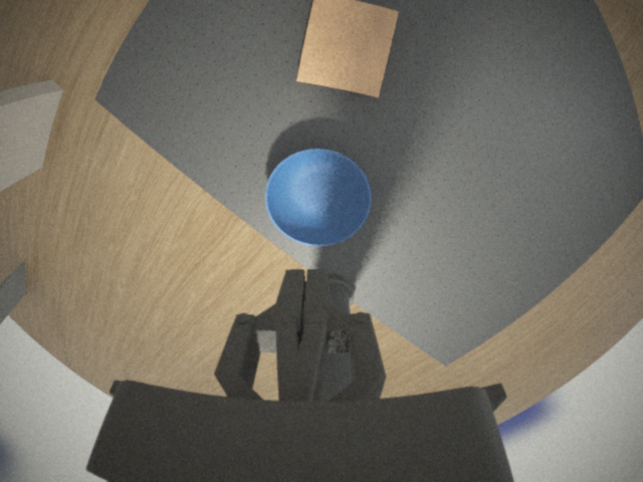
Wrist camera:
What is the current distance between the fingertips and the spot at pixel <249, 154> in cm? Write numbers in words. Thirty-three centimetres.
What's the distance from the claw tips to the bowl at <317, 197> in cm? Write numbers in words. Thirty-two centimetres.
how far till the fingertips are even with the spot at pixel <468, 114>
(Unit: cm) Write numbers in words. Thirty-one centimetres.
